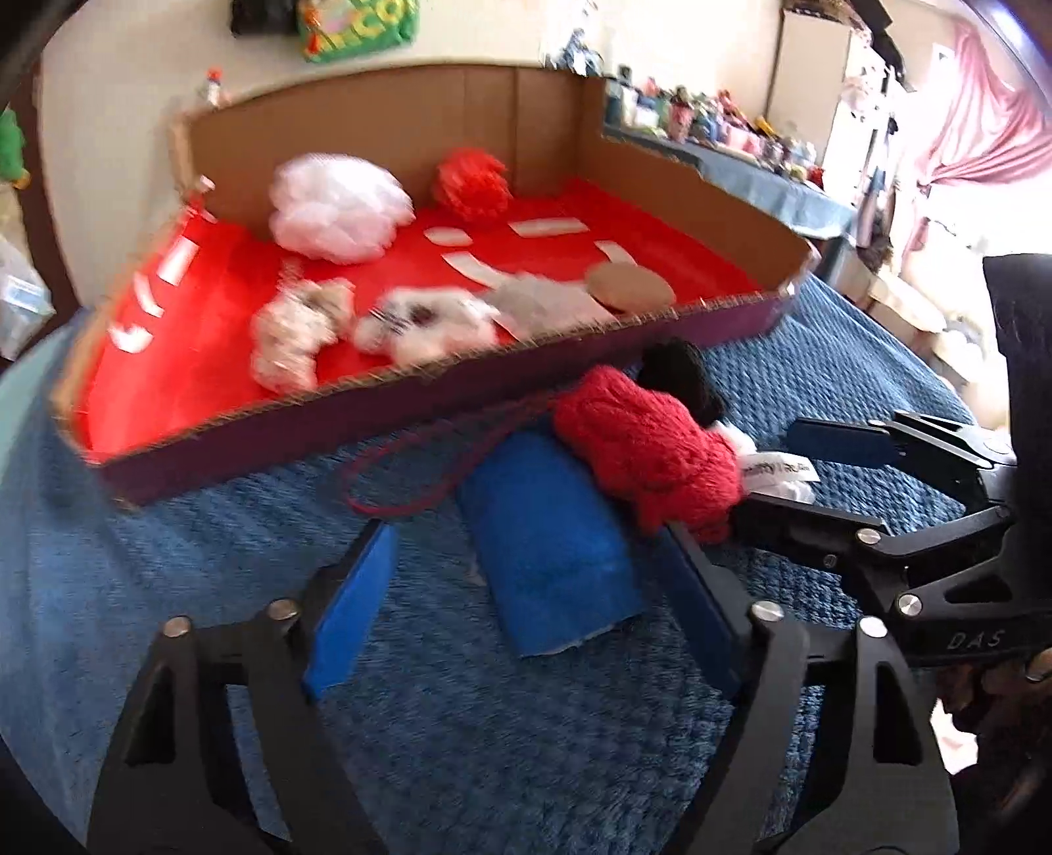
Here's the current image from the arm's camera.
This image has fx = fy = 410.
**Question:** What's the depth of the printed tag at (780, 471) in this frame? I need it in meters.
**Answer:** The depth is 0.124 m.

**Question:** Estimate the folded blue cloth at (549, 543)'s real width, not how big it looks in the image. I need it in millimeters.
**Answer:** 46 mm

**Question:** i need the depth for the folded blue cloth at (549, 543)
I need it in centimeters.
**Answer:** 11.6 cm from the camera.

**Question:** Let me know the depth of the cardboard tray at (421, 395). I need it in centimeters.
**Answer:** Roughly 13.0 cm.

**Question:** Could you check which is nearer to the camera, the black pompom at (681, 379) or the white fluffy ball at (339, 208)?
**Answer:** The nearer one is the black pompom.

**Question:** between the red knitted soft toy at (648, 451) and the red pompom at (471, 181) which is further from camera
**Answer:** Probably the red pompom.

